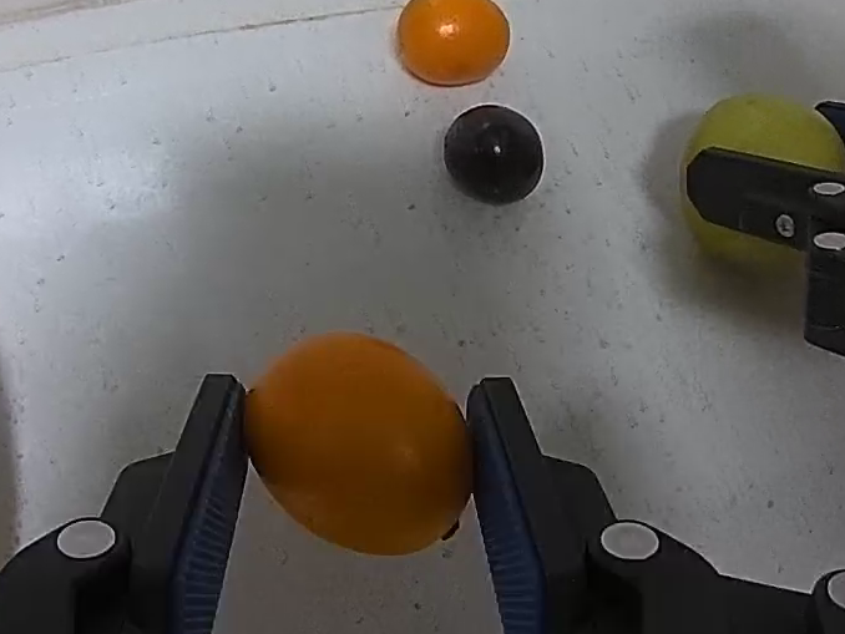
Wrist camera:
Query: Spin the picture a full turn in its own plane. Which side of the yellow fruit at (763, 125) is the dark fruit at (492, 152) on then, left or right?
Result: left
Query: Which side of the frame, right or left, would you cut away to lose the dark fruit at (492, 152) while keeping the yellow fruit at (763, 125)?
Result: left
